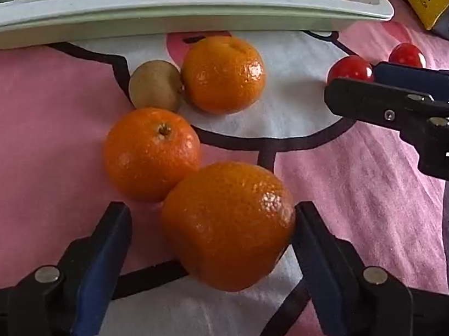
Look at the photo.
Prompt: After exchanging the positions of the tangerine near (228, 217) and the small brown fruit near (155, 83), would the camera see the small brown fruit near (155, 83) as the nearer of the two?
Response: yes

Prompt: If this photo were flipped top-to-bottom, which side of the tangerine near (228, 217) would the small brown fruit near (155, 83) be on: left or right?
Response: left

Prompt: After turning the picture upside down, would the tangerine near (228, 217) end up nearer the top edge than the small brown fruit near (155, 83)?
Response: yes

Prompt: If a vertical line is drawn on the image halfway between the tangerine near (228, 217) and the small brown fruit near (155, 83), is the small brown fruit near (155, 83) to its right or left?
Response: left

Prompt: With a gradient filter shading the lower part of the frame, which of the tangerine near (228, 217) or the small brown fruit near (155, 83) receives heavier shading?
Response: the tangerine

